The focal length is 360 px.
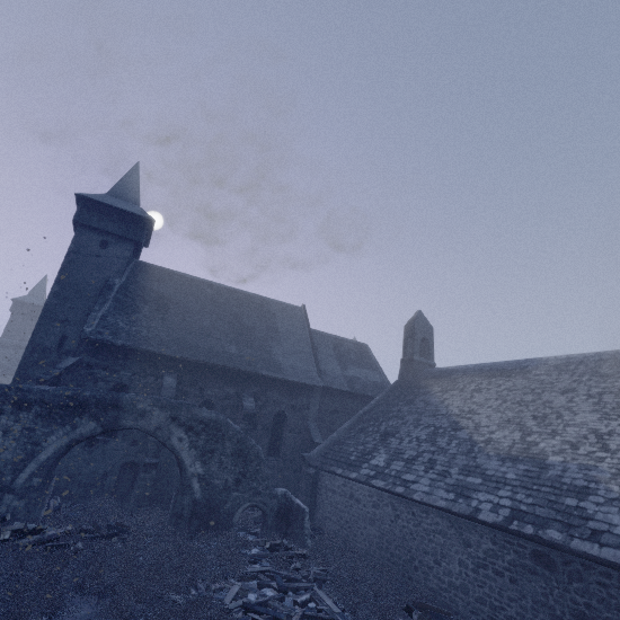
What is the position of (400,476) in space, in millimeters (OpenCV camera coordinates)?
(3528, 6465, 14291)

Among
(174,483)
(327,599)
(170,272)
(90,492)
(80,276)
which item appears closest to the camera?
(327,599)

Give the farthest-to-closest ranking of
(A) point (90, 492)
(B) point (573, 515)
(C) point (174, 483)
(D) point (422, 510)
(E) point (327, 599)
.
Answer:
(C) point (174, 483) > (A) point (90, 492) > (D) point (422, 510) > (E) point (327, 599) > (B) point (573, 515)

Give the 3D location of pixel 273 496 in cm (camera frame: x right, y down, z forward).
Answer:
(-155, 784, 1549)

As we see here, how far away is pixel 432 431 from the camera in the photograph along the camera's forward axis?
629 inches

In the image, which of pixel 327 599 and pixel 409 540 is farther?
pixel 409 540

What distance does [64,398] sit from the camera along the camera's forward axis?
13465mm

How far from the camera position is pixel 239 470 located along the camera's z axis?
15204 mm

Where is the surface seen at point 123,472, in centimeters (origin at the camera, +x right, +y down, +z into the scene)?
(-876, 762, 1722)

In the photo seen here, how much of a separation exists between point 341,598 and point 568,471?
7.28 metres

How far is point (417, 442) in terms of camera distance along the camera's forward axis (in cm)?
1581

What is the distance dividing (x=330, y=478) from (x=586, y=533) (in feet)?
36.7

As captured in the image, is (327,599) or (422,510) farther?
(422,510)

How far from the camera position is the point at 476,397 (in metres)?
16.6

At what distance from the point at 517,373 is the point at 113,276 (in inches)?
870

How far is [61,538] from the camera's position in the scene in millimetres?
11230

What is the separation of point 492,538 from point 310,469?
1054 centimetres

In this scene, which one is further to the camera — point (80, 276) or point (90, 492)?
point (80, 276)

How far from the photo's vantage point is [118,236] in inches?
855

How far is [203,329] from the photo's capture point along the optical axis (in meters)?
21.6

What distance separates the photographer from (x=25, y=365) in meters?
18.3

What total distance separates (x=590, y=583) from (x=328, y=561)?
7666mm

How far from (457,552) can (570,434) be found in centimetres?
508
